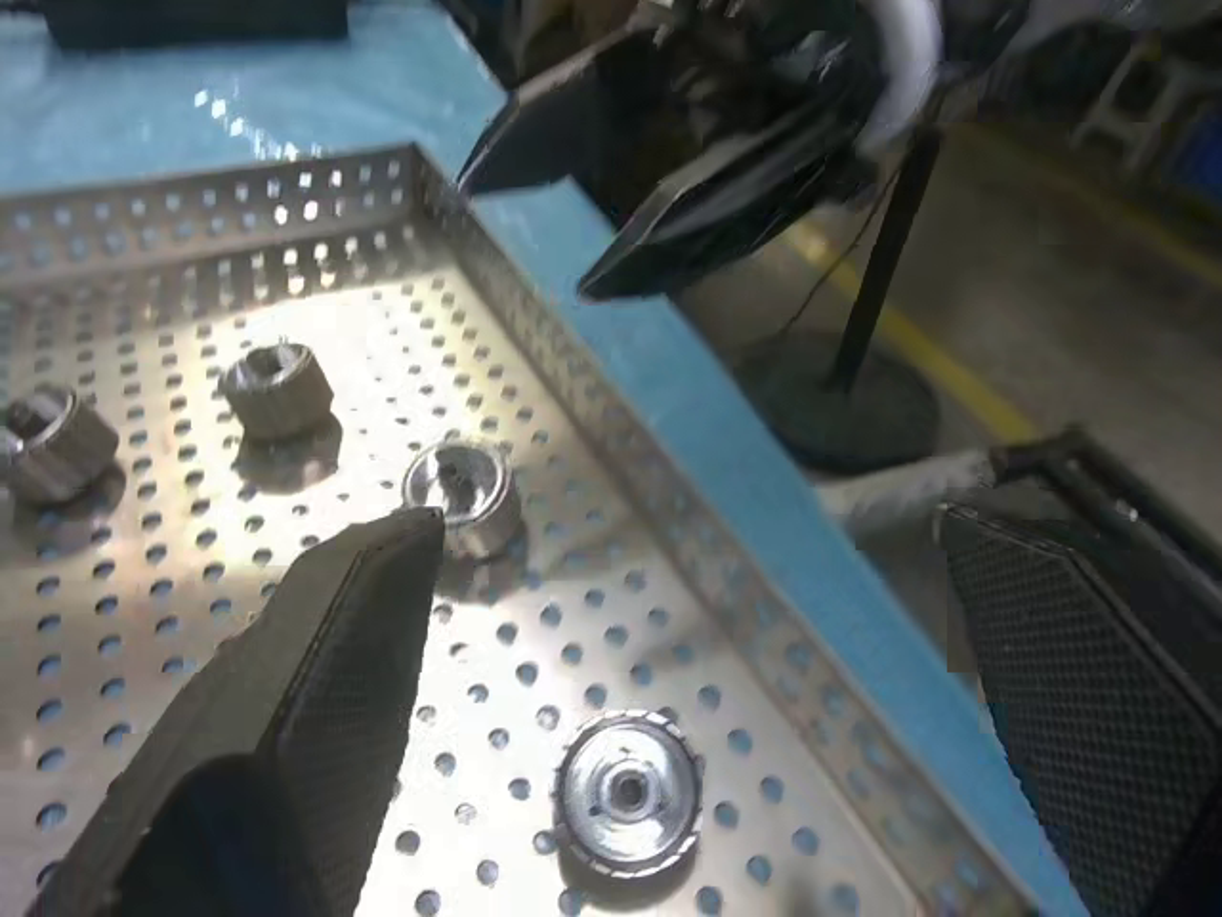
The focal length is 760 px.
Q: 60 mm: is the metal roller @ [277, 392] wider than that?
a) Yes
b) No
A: b)
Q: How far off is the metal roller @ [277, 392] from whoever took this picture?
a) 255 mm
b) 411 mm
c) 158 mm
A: a)
